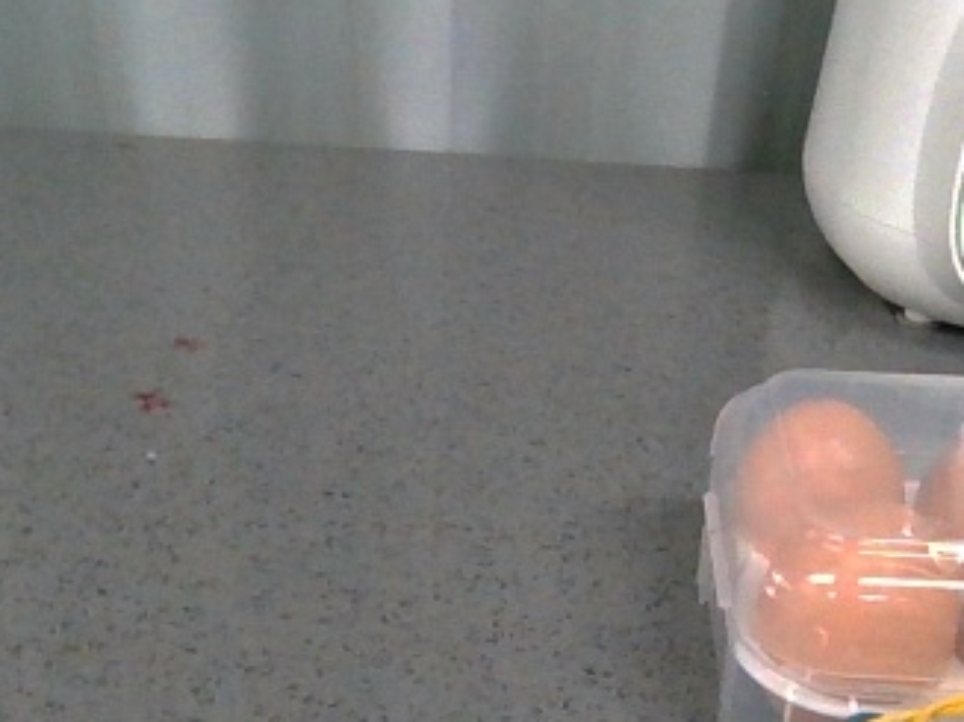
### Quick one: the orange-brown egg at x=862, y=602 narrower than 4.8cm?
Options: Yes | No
Yes

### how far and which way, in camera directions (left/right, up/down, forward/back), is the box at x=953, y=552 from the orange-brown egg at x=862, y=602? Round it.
2cm right; 1cm up; 0cm back

